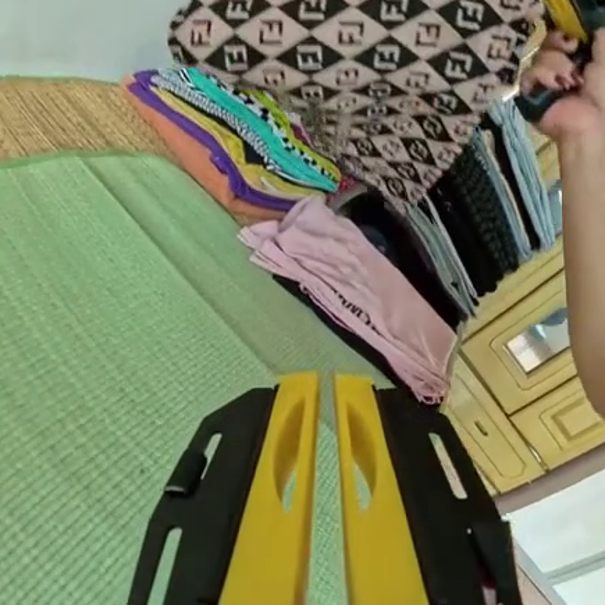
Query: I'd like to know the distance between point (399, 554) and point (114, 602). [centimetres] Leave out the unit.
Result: 22.3
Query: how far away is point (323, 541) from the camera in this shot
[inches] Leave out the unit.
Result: 12.0
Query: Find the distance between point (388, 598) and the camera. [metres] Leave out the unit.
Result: 0.054
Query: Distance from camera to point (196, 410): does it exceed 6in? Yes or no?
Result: yes
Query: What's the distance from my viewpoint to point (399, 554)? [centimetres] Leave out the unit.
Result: 6.2
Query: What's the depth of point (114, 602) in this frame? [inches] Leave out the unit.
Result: 7.0
